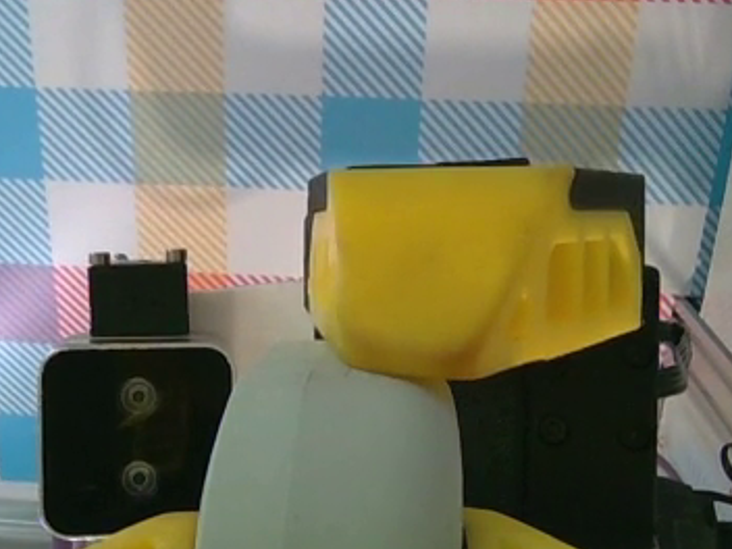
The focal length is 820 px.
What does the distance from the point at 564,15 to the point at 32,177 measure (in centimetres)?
50.1

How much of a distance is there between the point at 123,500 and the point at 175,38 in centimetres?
59.9

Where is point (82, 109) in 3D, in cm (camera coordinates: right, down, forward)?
(-25.9, -15.1, 72.4)

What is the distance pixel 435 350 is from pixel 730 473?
1.881 feet

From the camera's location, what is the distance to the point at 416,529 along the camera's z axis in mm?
76

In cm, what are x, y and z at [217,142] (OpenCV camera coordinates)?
(-13.6, -12.0, 73.3)

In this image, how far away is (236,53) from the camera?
704 mm

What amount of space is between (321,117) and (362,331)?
647 mm

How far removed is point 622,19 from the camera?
691 millimetres

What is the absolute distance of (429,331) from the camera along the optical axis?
0.095 meters

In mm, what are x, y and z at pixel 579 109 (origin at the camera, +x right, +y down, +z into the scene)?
(184, -144, 719)

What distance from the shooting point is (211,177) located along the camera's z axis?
74.6 cm

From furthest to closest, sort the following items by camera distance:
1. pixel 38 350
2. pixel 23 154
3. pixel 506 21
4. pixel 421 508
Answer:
pixel 38 350
pixel 23 154
pixel 506 21
pixel 421 508

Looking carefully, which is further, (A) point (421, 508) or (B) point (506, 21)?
(B) point (506, 21)

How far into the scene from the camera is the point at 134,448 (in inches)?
6.69

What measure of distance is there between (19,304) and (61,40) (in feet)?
0.883

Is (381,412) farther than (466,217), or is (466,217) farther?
(466,217)

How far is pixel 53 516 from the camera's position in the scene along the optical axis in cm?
16.8

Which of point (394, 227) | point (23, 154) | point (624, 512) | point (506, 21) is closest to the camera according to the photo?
point (394, 227)

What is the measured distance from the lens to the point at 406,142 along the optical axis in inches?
28.76

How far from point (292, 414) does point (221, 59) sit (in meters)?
0.667

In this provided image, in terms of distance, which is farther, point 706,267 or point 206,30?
point 706,267

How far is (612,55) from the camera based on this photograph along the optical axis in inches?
27.59
